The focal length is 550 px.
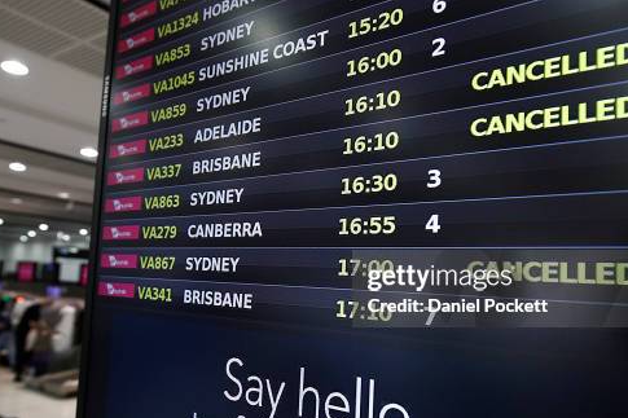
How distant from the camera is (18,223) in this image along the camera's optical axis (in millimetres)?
19508

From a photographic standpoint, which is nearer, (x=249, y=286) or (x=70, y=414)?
(x=249, y=286)

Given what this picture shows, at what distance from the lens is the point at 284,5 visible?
1165 millimetres

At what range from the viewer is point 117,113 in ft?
4.93

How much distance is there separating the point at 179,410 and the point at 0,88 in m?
5.16

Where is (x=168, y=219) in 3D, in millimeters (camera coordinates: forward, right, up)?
(1293, -349, -25)

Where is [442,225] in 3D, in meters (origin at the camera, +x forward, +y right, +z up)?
(0.86, 0.20, -0.03)

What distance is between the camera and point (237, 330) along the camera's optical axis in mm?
1098

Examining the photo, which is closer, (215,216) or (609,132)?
(609,132)

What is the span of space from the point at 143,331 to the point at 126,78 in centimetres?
71

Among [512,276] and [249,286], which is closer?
[512,276]

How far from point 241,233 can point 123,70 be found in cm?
71

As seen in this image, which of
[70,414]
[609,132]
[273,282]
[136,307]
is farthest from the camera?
[70,414]

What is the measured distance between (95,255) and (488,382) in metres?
1.10

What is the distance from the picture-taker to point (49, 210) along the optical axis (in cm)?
1530

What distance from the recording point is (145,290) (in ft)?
4.27

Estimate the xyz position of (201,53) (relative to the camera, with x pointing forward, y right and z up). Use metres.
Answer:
(1.32, -0.28, 0.38)

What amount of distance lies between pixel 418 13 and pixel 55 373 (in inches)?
362

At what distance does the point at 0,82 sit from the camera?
197 inches

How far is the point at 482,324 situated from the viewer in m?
0.79

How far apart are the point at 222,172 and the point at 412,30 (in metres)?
0.51

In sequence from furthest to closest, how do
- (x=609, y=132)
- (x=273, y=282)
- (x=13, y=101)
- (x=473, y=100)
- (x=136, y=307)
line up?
1. (x=13, y=101)
2. (x=136, y=307)
3. (x=273, y=282)
4. (x=473, y=100)
5. (x=609, y=132)

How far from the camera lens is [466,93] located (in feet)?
2.86
